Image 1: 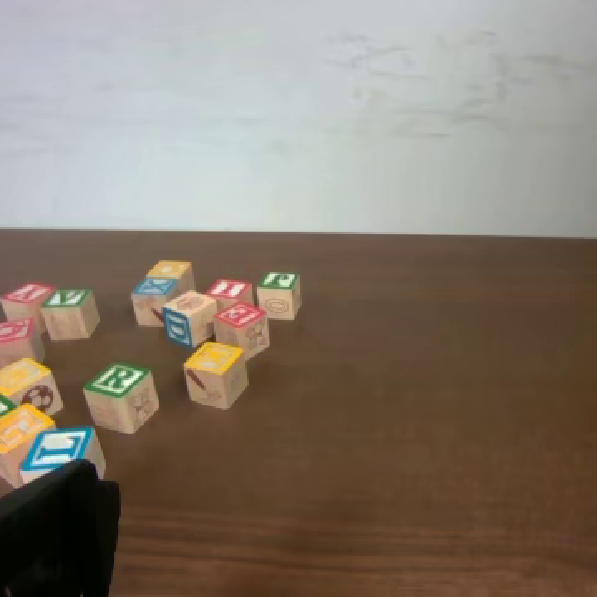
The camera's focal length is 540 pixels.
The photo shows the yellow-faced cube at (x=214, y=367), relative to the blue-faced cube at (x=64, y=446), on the right.
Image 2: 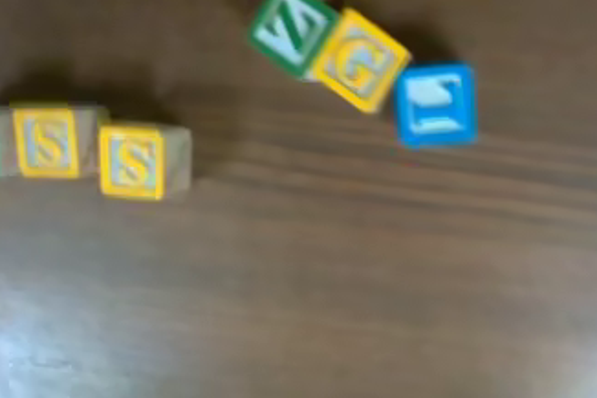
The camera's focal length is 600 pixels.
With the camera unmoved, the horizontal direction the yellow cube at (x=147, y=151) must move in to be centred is right.
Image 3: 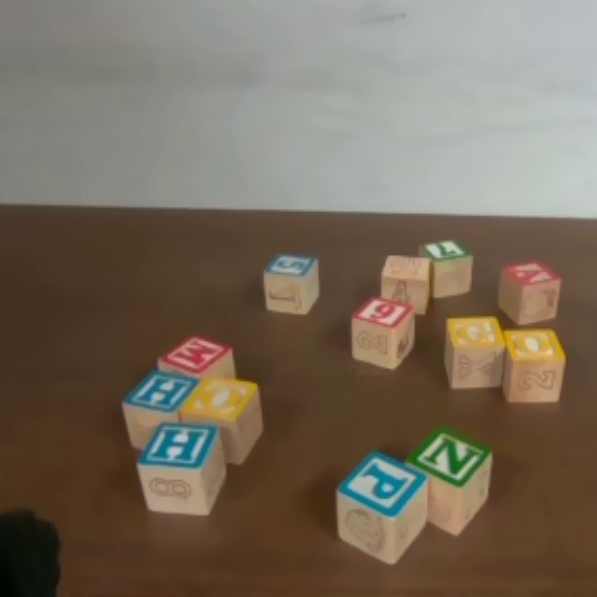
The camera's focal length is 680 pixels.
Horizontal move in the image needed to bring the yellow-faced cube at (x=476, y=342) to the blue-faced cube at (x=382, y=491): left.
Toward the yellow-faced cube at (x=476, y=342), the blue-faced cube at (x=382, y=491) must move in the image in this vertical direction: up.
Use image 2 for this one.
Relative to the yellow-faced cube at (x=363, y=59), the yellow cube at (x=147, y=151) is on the left in the image.
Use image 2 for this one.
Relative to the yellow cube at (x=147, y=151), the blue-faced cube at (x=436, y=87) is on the right in the image.
